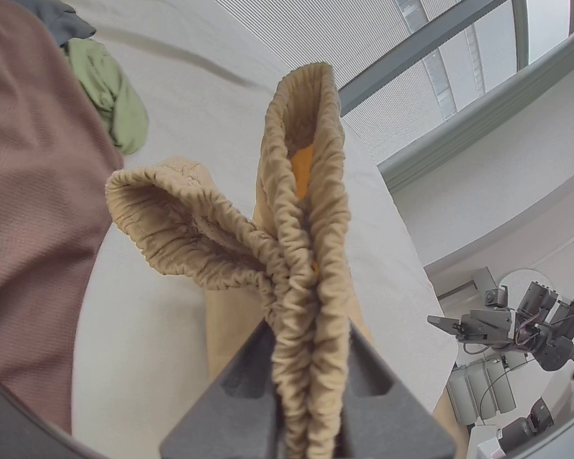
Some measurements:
Question: Are the camera and the surface at 499,130 less than 100 centimetres apart? Yes or no?
Answer: no

Question: Is the surface at 424,342 farther from the camera than the surface at 144,42, or is it the other way around?
Answer: the surface at 424,342

Question: Work out which of the surface at 177,286 and the surface at 356,91 is closer to the camera.
Answer: the surface at 177,286

Question: Estimate the distance between the camera and the surface at 137,290.
Answer: approximately 18.3 centimetres

Question: How far from the camera would you say the surface at 411,6 is?
Answer: approximately 84.8 centimetres

Question: Say how far the surface at 137,290 is from the surface at 424,342.
Answer: approximately 73.8 centimetres

